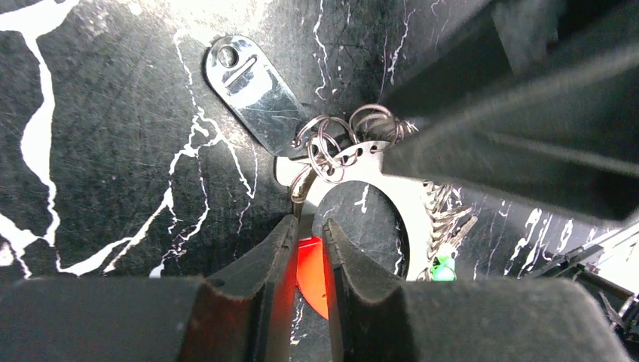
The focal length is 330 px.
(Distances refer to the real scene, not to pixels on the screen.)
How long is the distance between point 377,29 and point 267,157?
7.2 cm

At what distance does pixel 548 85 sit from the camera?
0.086 metres

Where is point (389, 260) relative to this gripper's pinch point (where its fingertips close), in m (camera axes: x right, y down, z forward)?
(0.050, 0.030, 0.053)

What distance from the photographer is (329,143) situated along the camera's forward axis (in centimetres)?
14.5

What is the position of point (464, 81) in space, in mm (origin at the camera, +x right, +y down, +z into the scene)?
(62, -42, 134)

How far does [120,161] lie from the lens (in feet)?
0.342

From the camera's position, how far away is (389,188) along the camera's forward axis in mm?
172

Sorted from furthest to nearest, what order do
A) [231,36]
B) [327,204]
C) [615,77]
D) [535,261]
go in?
[535,261]
[327,204]
[231,36]
[615,77]

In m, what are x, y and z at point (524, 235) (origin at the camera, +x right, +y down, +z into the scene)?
(0.200, 0.049, 0.306)

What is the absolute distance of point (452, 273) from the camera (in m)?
0.252

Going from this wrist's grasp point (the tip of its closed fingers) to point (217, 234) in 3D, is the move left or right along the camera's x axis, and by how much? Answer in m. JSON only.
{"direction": "left", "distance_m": 0.037}

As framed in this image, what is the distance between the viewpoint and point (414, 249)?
200 mm

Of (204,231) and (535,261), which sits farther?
(535,261)

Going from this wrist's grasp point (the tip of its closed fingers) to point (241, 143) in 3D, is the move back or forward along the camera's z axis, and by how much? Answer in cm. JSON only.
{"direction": "back", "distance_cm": 2.6}

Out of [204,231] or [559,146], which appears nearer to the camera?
[559,146]

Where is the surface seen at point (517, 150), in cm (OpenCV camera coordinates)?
(6.8, -1.1, 10.7)

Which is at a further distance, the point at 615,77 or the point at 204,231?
the point at 204,231

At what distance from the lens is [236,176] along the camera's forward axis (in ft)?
0.419

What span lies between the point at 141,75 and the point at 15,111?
0.109 feet

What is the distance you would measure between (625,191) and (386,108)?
89 millimetres

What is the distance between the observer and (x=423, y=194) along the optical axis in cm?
18.7

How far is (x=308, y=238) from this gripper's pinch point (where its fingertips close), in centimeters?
1.2

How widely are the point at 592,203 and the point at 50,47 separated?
0.562 feet

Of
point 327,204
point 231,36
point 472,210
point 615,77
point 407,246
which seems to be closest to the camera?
point 615,77

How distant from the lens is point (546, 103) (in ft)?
0.304

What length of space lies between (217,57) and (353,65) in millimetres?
58
